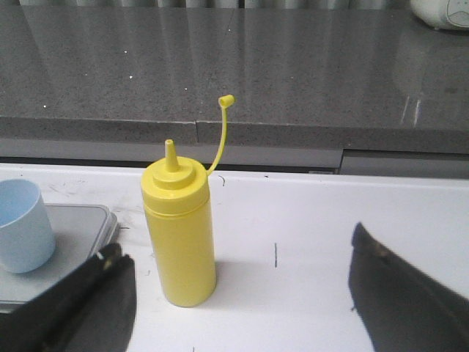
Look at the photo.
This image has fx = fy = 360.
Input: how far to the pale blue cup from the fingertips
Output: Close to 31.5 cm.
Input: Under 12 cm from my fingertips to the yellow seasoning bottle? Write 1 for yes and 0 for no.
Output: 0
